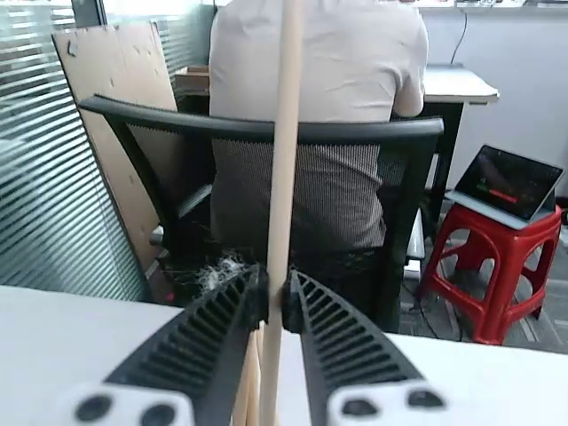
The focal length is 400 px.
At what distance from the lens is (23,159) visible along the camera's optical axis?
873 millimetres

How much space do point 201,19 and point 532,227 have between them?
4.783 feet

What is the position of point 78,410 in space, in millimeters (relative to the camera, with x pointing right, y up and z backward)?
(-38, -35, -72)

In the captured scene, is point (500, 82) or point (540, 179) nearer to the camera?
point (540, 179)

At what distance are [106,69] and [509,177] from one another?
3.867ft

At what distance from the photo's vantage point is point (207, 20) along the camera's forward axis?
5.671 ft

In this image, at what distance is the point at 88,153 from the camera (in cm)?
104.1

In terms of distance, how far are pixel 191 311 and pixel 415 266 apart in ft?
2.178

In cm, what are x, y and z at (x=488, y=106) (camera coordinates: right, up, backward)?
(86.7, 47.0, -177.7)

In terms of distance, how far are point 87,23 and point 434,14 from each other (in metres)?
1.308

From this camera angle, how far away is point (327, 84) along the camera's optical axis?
0.628m

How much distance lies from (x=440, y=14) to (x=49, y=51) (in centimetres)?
143.9

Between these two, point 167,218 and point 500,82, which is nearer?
point 167,218

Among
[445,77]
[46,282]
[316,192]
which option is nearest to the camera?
[316,192]

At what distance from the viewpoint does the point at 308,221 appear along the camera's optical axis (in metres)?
0.654

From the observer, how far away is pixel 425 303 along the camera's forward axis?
144.0 centimetres

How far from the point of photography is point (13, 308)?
47.0 cm

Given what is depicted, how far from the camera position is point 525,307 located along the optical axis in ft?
4.300

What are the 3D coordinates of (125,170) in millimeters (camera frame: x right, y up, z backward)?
(-479, 122, -1151)

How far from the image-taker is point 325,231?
0.665m

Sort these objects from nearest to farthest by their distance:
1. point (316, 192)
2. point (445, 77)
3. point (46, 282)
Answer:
point (316, 192)
point (46, 282)
point (445, 77)

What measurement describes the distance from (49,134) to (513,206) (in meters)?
1.249

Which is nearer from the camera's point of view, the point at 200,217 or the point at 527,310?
the point at 200,217
